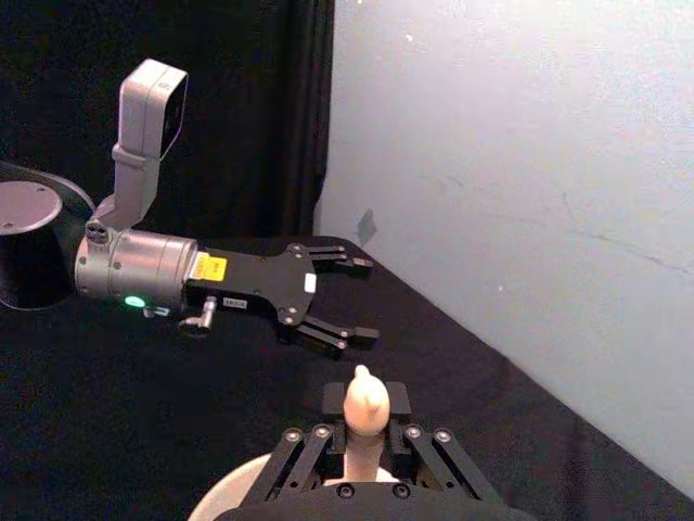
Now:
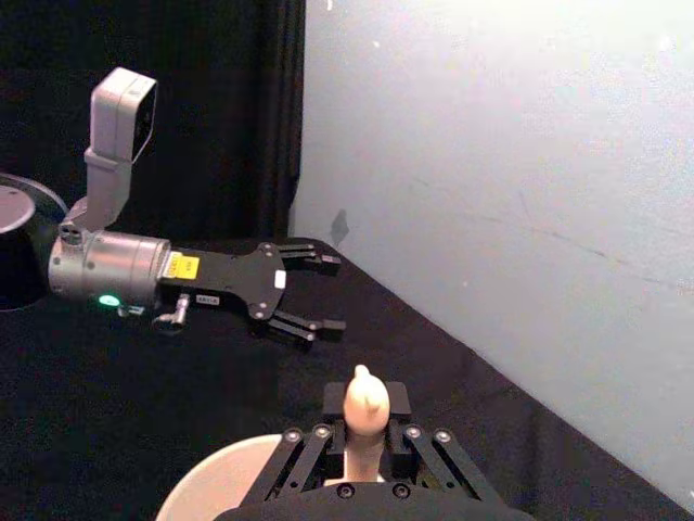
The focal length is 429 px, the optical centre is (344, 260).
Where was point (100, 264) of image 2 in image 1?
[126, 264]
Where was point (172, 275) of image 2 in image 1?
[199, 276]
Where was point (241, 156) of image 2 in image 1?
[267, 154]
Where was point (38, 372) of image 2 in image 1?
[65, 373]
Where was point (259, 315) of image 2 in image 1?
[289, 320]
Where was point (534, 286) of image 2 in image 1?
[578, 292]
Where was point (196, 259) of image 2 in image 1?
[224, 261]
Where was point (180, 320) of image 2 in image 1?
[207, 324]
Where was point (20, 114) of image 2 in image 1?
[51, 111]
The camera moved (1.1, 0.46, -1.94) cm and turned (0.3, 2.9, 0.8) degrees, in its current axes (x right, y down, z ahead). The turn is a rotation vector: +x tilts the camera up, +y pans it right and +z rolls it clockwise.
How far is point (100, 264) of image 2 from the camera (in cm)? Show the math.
In image 1: (126, 264)
Lens distortion: small
Without the rotation = (126, 264) rotated by (-0.3, -2.9, -0.8) degrees = (98, 270)
Parallax in y = 270 - 264 = 6 px, too small to triangulate
Estimated depth ≈ 31.1 cm
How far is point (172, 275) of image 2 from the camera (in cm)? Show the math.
In image 1: (199, 276)
Lens distortion: small
Without the rotation = (199, 276) rotated by (-0.3, -2.9, -0.8) degrees = (175, 281)
Parallax in y = 281 - 275 = 6 px, too small to triangulate
Estimated depth ≈ 33.0 cm
